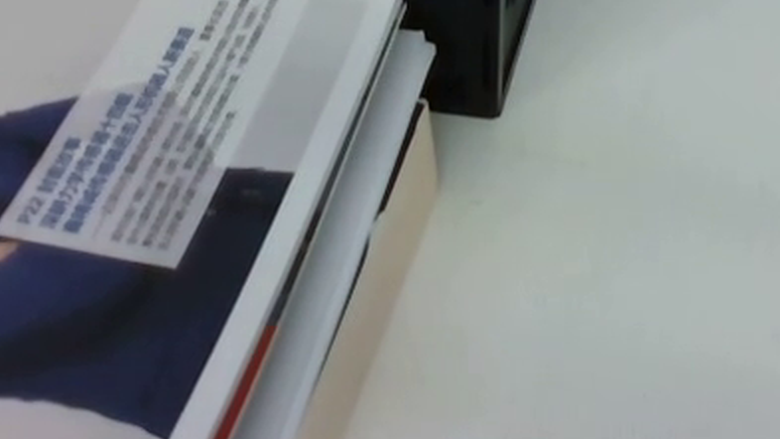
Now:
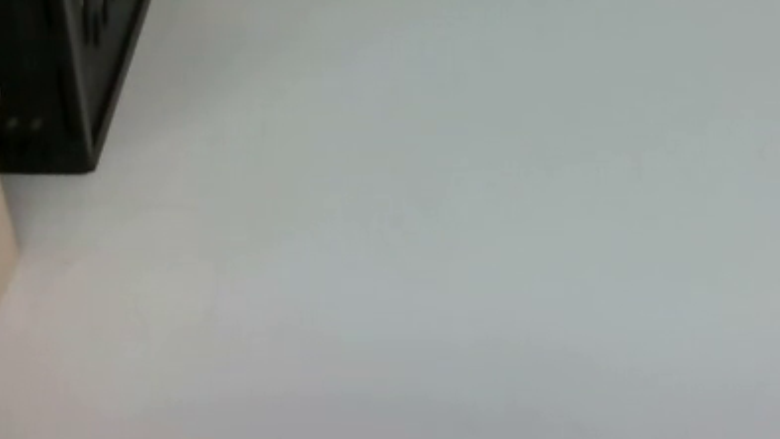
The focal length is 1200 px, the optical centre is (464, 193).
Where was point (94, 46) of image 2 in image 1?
[512, 5]
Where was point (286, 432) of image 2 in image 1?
[651, 387]
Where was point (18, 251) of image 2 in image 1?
[439, 186]
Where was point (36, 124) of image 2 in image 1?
[459, 71]
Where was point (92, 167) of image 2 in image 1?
[498, 113]
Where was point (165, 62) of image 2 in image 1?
[565, 9]
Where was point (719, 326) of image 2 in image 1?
out of view
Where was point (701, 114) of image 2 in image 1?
out of view
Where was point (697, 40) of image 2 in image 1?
out of view
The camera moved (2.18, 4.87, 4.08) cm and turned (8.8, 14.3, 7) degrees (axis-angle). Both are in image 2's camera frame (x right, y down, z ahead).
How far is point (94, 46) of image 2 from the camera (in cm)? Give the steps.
Same point in image 1: (512, 5)
Lens distortion: small
With the camera's turn undone = (512, 5) rotated by (-8.8, -14.3, -7) degrees = (198, 203)
Disparity in y = 203 - 46 = 157 px
Pixels from centre = 203 - 193 = 10 px
Depth = (focal length * move down - pixels from centre * move ahead) / disparity = (1200 * 4.87 - 10 * 4.08) / 157 = (5844 - 40.8) / 157 = 5803.2 / 157 = 37.0 cm
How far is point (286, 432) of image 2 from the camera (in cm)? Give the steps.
Same point in image 1: (651, 387)
Lens distortion: small
With the camera's turn undone = (651, 387) rotated by (-8.8, -14.3, -7) degrees = (386, 573)
Disparity in y = 573 - 432 = 141 px
Pixels from centre = 573 - 193 = 380 px
Depth = (focal length * move down - pixels from centre * move ahead) / disparity = (1200 * 4.87 - 380 * 4.08) / 141 = (5844 - 1550.4) / 141 = 4293.6 / 141 = 30.5 cm
